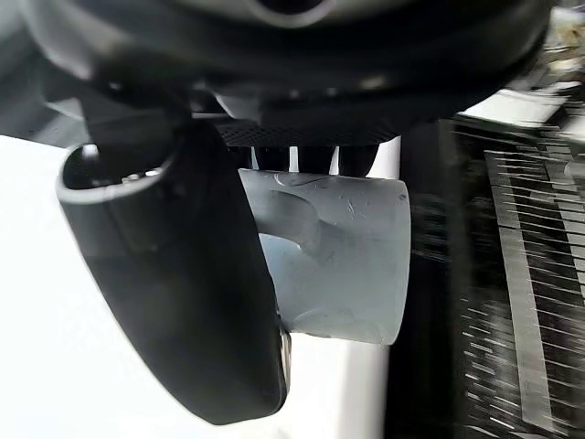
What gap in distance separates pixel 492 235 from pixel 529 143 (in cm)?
26.1

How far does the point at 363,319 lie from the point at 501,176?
0.56 meters

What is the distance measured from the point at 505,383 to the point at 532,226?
26.5 centimetres

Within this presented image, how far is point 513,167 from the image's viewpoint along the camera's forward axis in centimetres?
51.5

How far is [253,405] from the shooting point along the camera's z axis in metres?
0.08

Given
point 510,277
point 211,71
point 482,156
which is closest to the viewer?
point 211,71

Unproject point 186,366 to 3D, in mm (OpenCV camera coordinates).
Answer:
(-25, 33, 63)

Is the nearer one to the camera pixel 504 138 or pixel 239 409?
pixel 239 409

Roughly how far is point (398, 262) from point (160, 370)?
0.07m

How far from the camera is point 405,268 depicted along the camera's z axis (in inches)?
3.66

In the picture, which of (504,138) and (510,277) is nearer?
(510,277)

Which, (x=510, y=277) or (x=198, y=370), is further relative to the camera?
(x=510, y=277)

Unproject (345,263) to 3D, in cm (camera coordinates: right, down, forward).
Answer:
(1.7, 1.4, 9.2)

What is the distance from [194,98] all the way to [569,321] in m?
0.53

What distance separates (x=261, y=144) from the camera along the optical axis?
0.09m

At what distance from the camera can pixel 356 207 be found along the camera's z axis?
0.10 meters

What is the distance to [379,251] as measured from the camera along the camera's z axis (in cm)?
9.3

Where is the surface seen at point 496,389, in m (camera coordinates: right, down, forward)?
(0.236, 0.197, 0.319)

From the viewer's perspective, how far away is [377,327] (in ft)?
0.30

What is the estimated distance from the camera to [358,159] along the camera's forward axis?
0.367 ft

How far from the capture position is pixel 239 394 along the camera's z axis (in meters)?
0.07

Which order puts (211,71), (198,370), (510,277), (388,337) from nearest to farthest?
(211,71)
(198,370)
(388,337)
(510,277)
